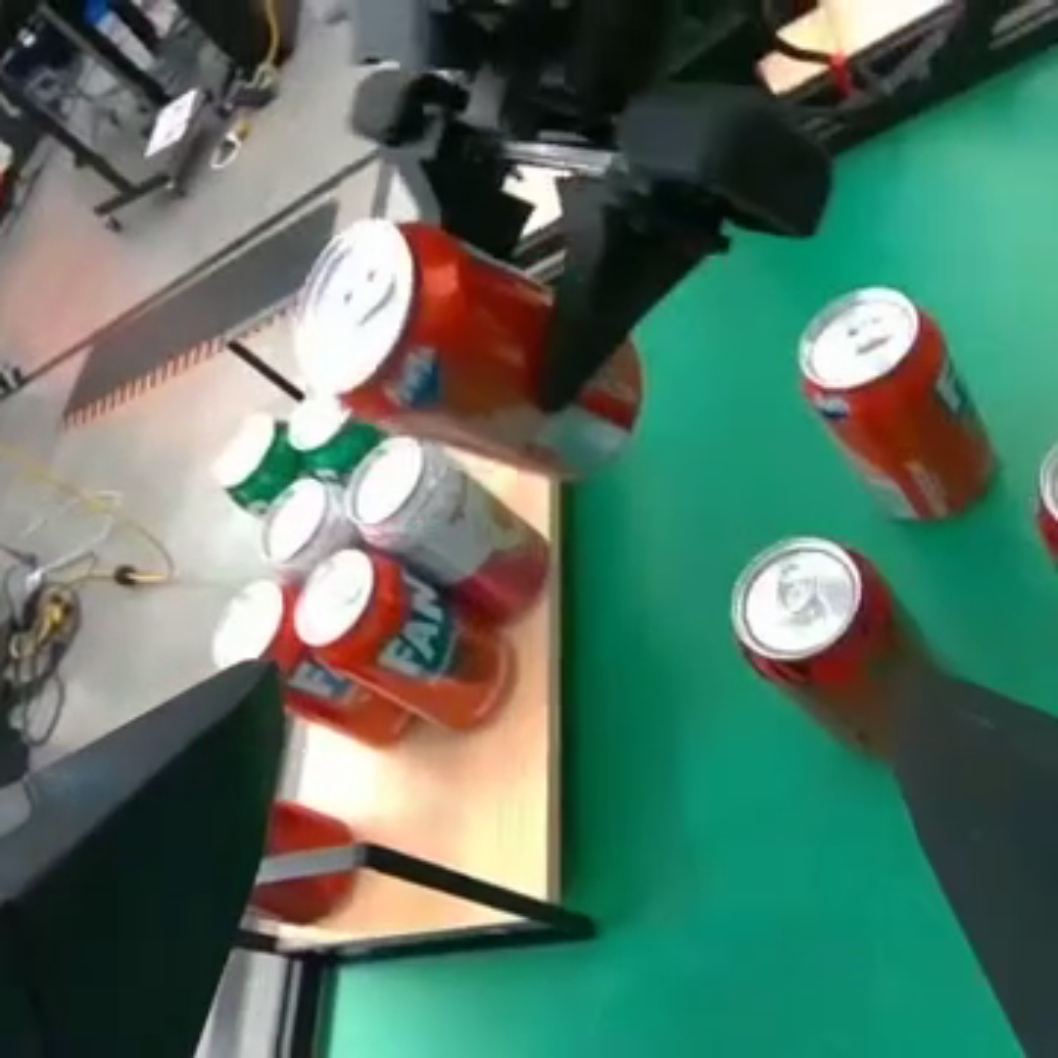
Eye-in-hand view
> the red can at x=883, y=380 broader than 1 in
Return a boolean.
True
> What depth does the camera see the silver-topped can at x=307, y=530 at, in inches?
21.2 in
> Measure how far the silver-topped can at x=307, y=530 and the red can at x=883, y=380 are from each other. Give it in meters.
0.310 m
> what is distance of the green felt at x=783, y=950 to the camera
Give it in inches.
17.4 in
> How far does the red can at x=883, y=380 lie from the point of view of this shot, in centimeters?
41.5 cm
